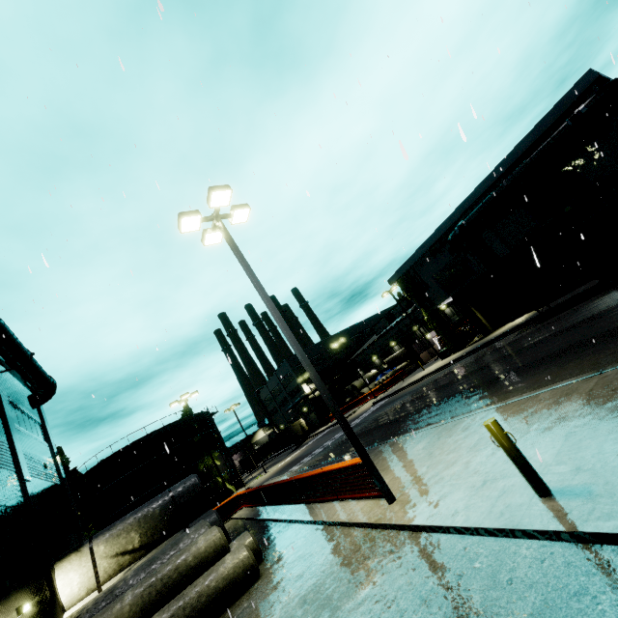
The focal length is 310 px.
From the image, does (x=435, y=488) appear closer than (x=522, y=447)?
No

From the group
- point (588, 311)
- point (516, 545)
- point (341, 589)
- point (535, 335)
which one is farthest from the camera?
point (535, 335)

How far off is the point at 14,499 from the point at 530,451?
746 inches

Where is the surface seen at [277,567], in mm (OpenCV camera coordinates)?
(-885, 7288, 8719)

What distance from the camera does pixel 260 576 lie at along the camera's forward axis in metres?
8.85

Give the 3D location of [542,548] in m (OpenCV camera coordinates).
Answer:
(2.96, 3.04, 3.92)

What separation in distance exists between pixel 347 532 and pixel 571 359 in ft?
29.1

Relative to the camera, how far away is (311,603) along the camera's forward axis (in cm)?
600

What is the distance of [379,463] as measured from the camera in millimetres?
11438

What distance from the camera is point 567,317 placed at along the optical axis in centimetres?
1652

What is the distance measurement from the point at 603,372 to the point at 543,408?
153cm

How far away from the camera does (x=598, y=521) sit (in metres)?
3.59

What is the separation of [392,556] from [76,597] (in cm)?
1284

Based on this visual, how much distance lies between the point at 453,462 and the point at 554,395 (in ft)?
9.73

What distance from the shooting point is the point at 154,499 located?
45.4ft

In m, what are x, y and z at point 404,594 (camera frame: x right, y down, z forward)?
(1.44, 4.32, 4.68)

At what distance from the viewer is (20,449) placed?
15.3 meters

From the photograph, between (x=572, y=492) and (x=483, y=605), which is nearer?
(x=483, y=605)

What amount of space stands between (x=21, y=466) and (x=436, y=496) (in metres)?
18.4

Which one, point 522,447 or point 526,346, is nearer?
point 522,447

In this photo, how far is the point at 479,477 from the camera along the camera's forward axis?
6160 mm

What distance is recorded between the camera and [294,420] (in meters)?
70.1

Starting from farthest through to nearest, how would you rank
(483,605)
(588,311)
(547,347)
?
(588,311) → (547,347) → (483,605)
